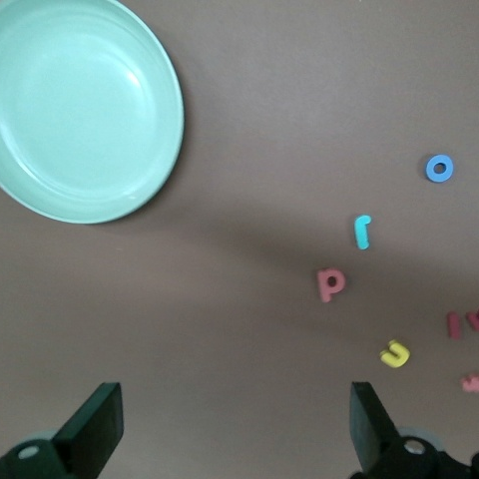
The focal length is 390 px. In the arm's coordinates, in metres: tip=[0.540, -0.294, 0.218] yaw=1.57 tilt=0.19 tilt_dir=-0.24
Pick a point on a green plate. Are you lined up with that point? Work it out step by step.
Green plate: pixel (69, 111)
Going straight down, the gripper lands at: (261, 243)
Offset right in the picture ~ -0.174 m
Offset up in the picture ~ 0.130 m
Picture right, in the arm's axes = (cos(yaw), sin(yaw)) = (cos(1.57), sin(1.57)) = (0.001, 1.000)
Picture up, in the arm's axes = (-sin(yaw), cos(yaw)) = (-1.000, 0.001)
Move = offset right * picture right + offset up * picture up = -0.174 * (0.001, 1.000) + 0.130 * (-1.000, 0.001) = (-0.130, -0.174) m
Target = tip + move = (0.540, -0.294) + (-0.130, -0.174) = (0.410, -0.468) m
Distance to move = sqrt((-0.130)**2 + (-0.174)**2) = 0.217 m
Lined up (within 0.02 m)? 0.217 >= 0.02, so no
